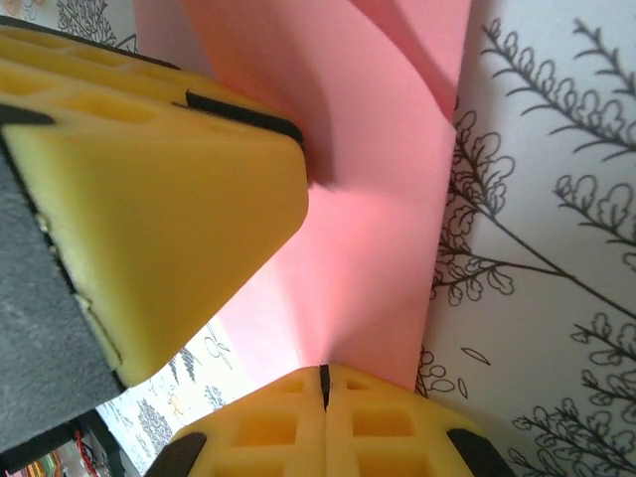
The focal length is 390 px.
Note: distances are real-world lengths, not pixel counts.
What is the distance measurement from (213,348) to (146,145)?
0.351ft

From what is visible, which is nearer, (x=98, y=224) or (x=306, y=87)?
(x=98, y=224)

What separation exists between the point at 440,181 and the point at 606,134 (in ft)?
0.071

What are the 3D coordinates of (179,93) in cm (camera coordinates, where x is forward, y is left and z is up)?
(6.8, 2.5, 2.6)

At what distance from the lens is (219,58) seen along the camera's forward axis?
8.4 centimetres

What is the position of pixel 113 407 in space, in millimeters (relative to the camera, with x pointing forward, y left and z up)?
(284, 153, -126)

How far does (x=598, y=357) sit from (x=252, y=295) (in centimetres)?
7.7

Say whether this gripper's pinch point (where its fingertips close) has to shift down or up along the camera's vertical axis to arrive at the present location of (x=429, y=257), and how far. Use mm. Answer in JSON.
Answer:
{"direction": "up", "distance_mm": 32}

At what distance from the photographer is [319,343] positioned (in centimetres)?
9.2

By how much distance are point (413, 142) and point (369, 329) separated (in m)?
0.039

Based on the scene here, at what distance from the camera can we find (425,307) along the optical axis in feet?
0.227

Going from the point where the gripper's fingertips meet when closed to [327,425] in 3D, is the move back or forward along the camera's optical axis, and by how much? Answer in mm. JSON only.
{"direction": "back", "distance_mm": 29}

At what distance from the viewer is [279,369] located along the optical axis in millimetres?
108

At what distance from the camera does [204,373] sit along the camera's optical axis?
0.487 feet

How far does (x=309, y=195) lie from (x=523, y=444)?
0.058m

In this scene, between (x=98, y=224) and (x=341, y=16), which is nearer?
(x=98, y=224)

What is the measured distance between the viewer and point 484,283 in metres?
0.061

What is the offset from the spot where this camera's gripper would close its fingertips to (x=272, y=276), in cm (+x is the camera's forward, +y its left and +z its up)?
(0.3, 1.3, 2.6)

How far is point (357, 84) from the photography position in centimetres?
6.4

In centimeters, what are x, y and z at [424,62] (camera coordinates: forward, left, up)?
(5.6, -1.5, 2.6)

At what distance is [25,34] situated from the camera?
0.236 feet

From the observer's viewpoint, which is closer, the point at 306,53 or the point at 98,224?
the point at 98,224

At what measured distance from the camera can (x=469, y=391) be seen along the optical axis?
0.226 feet

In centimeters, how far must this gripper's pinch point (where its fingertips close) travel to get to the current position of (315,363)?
0.6

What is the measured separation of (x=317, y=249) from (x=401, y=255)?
20mm
